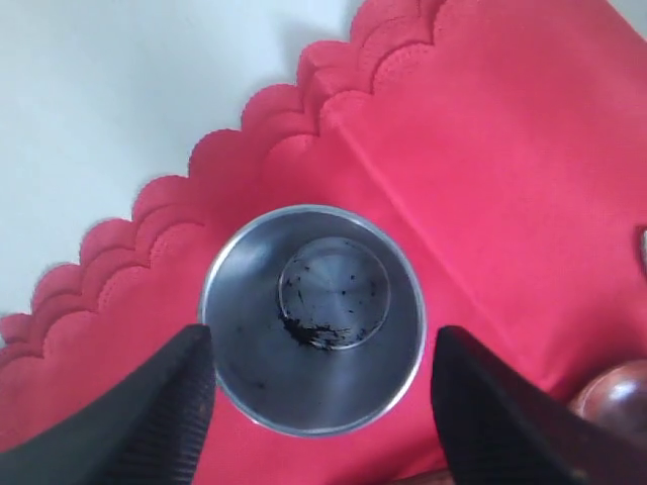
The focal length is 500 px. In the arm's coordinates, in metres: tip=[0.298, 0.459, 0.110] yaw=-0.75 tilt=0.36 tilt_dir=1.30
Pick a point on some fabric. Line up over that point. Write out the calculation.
Fabric: at (477, 125)
Going straight down, the gripper lands at: (364, 282)
Offset right in the image ~ 0.052 m
Offset up in the image ~ 0.077 m
Image right, in the arm's axes = (cos(yaw), sin(yaw)) = (cos(-0.75), sin(-0.75)) = (0.732, -0.682)
Image up, in the arm's axes = (-sin(yaw), cos(yaw)) = (0.682, 0.732)
Move = offset right * image right + offset up * image up = 0.052 * (0.732, -0.682) + 0.077 * (0.682, 0.732) = (0.091, 0.021) m
Target = tip + move = (0.298, 0.459) + (0.091, 0.021) = (0.389, 0.480) m
Length of the move = sqrt(0.091**2 + 0.021**2) = 0.093 m
Already lined up (within 0.02 m)? 0.093 >= 0.02, so no
